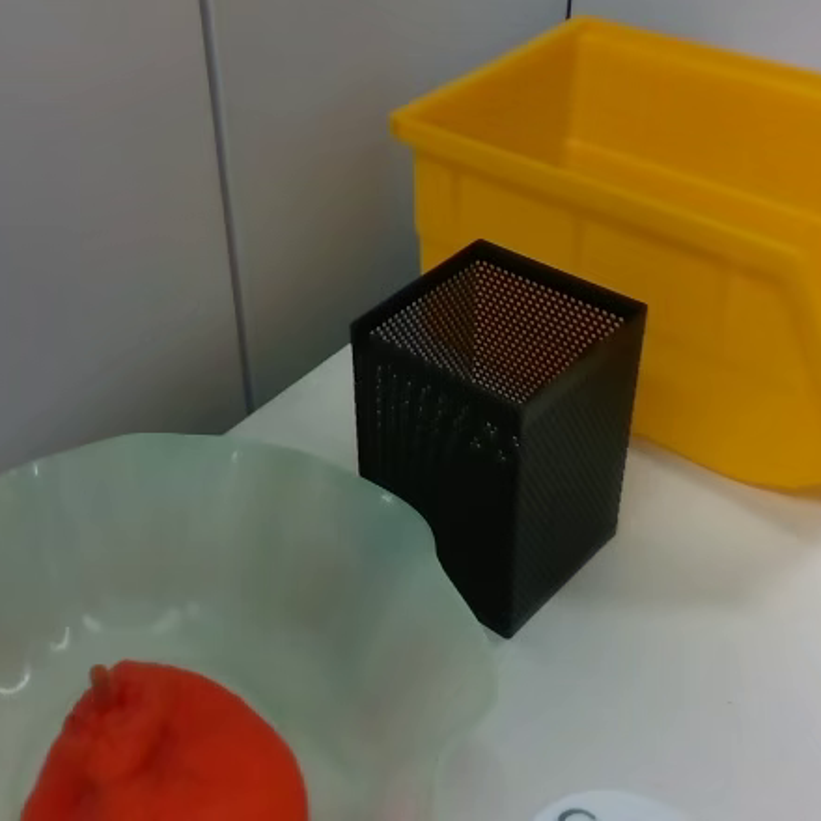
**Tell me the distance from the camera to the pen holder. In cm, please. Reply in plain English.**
In this image, the depth of the pen holder is roughly 43.6 centimetres.

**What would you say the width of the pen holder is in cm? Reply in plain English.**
The pen holder measures 10.4 centimetres across.

